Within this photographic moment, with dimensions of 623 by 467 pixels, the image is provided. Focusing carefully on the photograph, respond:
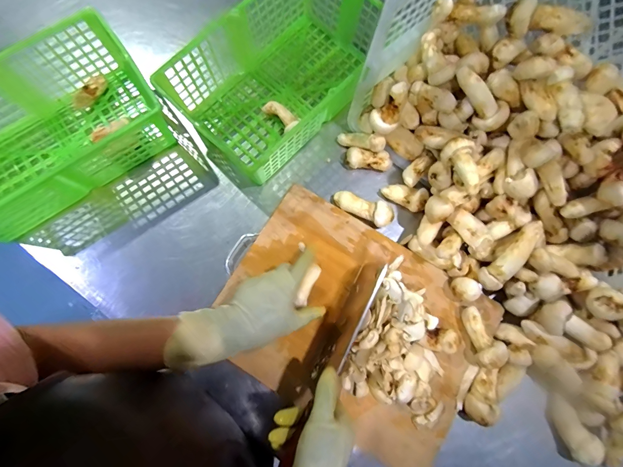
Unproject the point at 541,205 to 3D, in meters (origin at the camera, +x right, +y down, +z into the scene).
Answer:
(0.321, -0.039, 0.444)

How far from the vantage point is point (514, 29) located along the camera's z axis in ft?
1.34

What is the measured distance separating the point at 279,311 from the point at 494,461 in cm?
38.3

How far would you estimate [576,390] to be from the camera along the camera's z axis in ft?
1.44

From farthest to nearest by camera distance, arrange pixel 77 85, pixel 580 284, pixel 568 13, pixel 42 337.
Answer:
pixel 77 85 > pixel 580 284 > pixel 568 13 > pixel 42 337

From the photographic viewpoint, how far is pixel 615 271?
0.47 m

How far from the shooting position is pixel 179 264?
1.636 ft

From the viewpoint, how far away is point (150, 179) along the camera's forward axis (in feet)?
1.73

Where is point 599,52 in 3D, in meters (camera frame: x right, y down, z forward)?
(0.368, -0.232, 0.407)

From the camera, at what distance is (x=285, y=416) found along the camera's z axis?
0.36 meters

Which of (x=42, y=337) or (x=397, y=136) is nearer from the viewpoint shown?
(x=42, y=337)

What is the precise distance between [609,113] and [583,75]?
69 mm

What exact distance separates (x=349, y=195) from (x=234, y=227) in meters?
0.19

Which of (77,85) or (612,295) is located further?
(77,85)

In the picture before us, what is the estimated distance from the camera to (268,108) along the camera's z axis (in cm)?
53.7

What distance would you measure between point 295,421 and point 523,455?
1.148ft

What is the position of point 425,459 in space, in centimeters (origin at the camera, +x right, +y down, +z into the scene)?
(15.6, 31.0, 43.6)

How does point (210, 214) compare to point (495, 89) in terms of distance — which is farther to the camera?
point (210, 214)

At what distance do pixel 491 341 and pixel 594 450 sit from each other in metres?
0.20

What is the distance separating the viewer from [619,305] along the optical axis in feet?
1.36

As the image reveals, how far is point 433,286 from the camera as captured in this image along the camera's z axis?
49.2cm

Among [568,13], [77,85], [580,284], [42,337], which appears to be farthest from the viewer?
[77,85]

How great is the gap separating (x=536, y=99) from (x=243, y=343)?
0.47m
